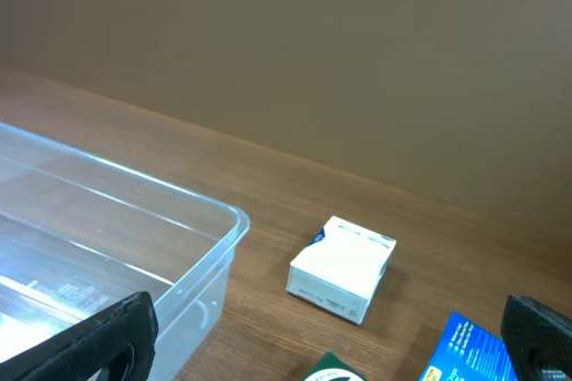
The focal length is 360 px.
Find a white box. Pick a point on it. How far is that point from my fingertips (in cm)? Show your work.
Where the fingertips would meet: at (338, 311), depth ≈ 9.5 cm
White box: at (338, 267), depth ≈ 34.5 cm
Forward = object depth - fingertip depth = 34.5 - 9.5 = 25.0 cm
Right of the fingertips ≈ 0.0 cm
Down from the fingertips ≈ 5.0 cm
Distance = sqrt(forward^2 + right^2 + down^2) = sqrt(25.0^2 + 0.0^2 + 5.0^2) = 25.5 cm
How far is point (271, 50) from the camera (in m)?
0.584
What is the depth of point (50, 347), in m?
0.063
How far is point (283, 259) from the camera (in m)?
0.394
